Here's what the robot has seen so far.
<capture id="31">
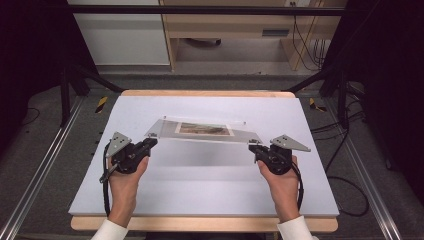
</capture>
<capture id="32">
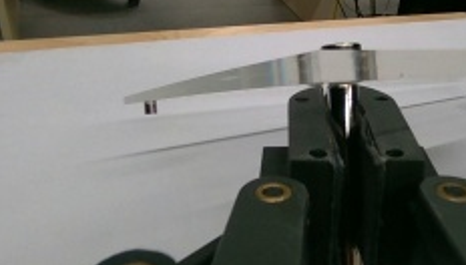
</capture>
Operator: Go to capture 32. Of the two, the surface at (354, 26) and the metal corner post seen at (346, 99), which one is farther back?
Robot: The surface at (354, 26).
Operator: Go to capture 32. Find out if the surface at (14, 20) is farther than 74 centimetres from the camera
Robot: Yes.
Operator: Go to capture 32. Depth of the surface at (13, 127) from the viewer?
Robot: 33.0 centimetres.
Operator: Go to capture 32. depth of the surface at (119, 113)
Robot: 35.0 centimetres.
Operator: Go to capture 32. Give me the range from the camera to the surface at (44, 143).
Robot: 31.9 centimetres.
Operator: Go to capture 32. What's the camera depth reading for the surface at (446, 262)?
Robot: 6.0 centimetres.
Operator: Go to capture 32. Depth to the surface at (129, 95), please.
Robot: 36.6 centimetres.
